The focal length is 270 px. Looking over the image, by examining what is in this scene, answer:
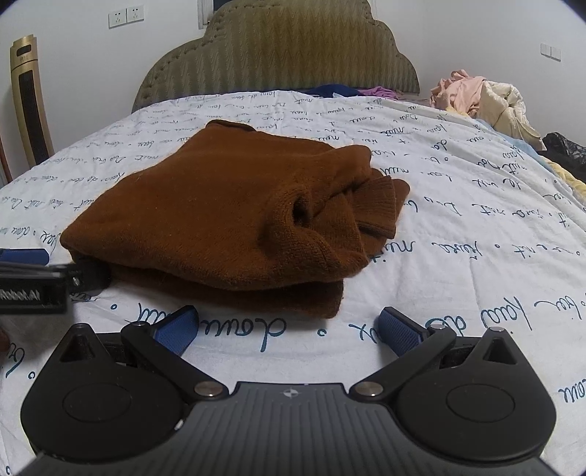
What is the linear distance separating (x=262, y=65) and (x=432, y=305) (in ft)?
4.78

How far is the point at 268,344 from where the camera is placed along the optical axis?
0.12m

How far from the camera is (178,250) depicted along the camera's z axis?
0.426ft

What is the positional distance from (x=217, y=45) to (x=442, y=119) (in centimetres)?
109.6

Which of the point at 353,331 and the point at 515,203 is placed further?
the point at 515,203

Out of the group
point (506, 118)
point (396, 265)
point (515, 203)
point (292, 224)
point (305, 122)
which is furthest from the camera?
point (506, 118)

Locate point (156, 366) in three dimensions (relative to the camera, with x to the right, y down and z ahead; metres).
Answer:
(-0.036, 0.033, 0.062)

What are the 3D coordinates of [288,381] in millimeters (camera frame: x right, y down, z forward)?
(-1, 60, 110)

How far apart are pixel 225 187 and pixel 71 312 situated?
13.6cm

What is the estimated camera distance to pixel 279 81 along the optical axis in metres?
1.30

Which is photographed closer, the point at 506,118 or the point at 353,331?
the point at 353,331

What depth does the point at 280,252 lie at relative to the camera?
0.11 meters

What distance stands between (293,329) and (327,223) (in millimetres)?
58

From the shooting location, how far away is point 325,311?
0.13 meters

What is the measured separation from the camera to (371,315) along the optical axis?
0.446ft

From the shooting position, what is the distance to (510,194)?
0.24m

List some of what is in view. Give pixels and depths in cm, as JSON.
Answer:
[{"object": "padded olive headboard", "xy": [286, 51], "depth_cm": 121.4}, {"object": "sweater", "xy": [219, 208], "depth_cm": 16.4}, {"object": "ribbed cuff", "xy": [381, 204], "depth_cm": 18.9}, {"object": "white bedspread", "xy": [476, 219], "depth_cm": 20.6}]

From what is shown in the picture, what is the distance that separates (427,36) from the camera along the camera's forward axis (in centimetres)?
155.1
